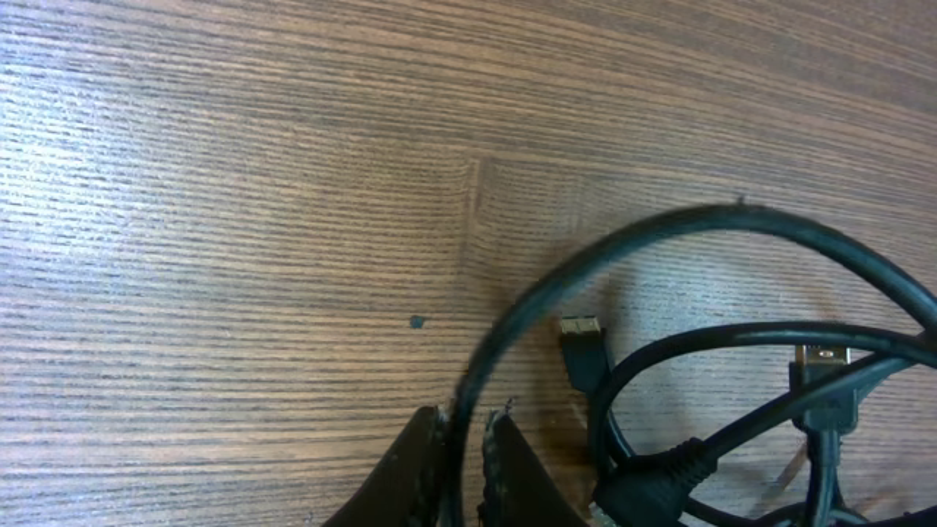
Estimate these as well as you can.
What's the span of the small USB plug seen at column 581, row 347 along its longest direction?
Approximately 1 in
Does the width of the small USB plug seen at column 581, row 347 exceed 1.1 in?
No
